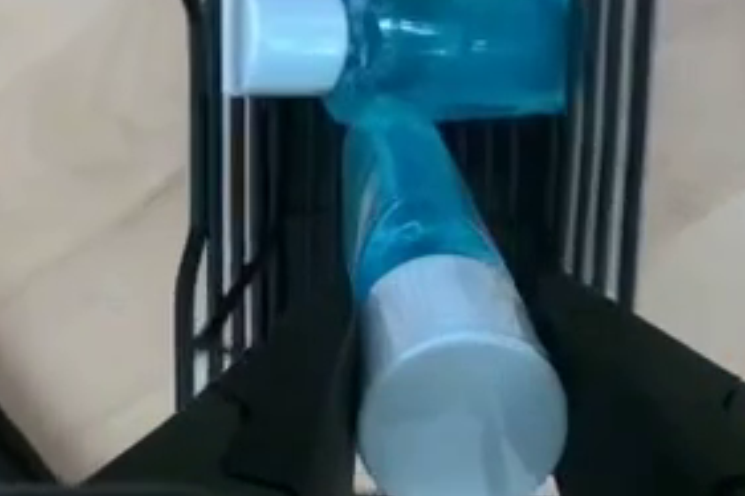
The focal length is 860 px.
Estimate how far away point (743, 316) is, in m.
0.232
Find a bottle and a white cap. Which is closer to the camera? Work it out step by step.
Bottle: at (298, 27), depth ≈ 15.4 cm
White cap: at (465, 401), depth ≈ 8.2 cm
Comparison: 8.2 < 15.4
Closer: white cap
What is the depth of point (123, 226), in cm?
23.8
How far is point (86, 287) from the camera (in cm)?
24.2
